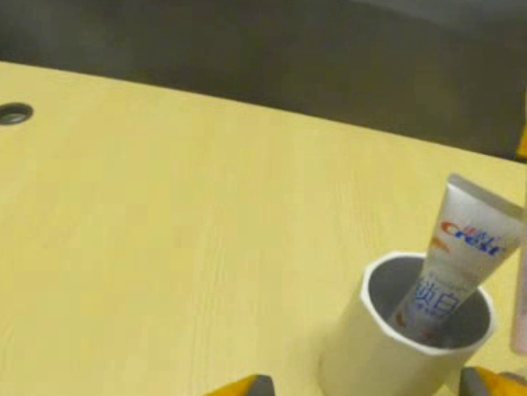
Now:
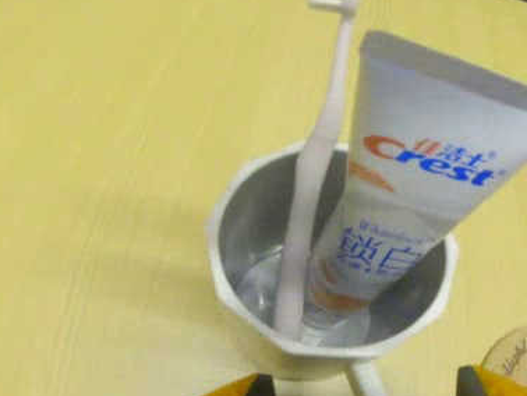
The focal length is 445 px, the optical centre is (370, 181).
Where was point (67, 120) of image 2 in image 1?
[143, 253]
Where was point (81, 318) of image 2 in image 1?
out of view
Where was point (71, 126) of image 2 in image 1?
[149, 258]
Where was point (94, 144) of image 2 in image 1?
[176, 273]
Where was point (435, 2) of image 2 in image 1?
[393, 154]
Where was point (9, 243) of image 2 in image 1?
[118, 354]
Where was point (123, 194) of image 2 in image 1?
[217, 312]
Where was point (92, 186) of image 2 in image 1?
[187, 306]
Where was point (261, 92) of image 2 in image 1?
[296, 233]
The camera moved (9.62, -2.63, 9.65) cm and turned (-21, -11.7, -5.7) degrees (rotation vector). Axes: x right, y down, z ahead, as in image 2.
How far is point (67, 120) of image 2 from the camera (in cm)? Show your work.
Same point in image 1: (143, 253)
Lens distortion: too large to triangulate
Depth ≈ 25.3 cm
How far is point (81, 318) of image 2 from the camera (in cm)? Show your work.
Same point in image 1: out of view, so can't triangulate
Depth ≈ 18.9 cm
